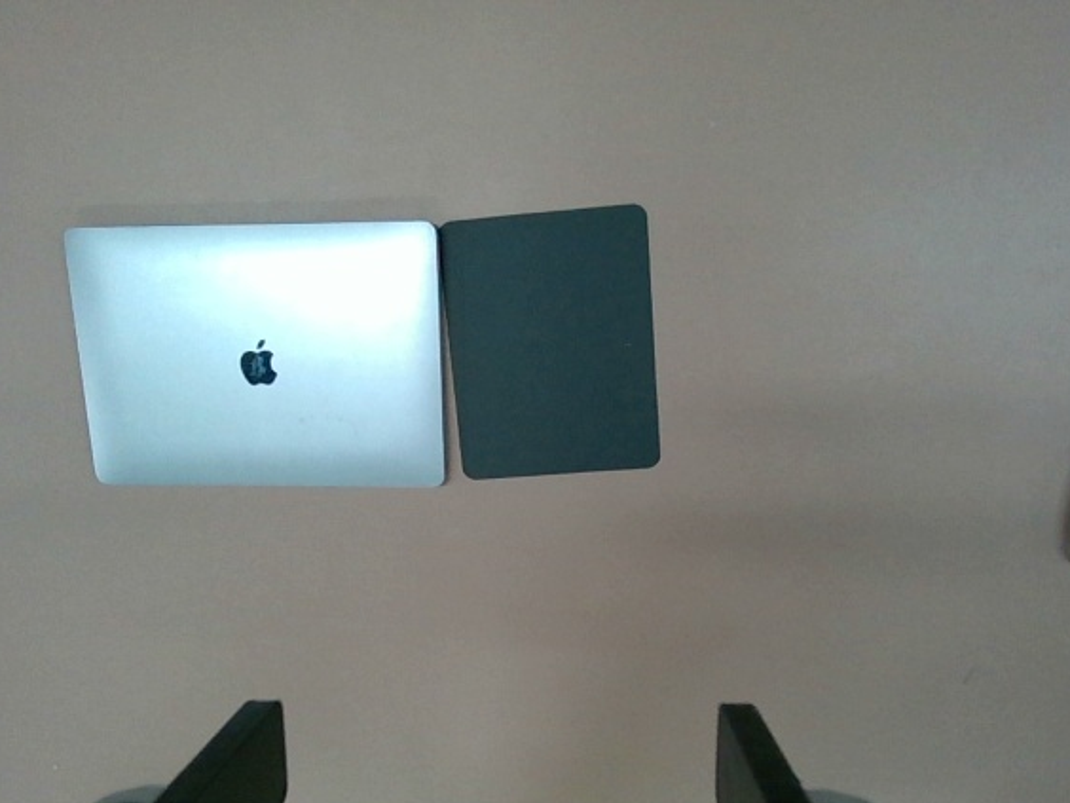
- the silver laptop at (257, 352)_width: 20.9 cm
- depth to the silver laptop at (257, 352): 59.3 cm
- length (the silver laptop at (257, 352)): 30.3 cm
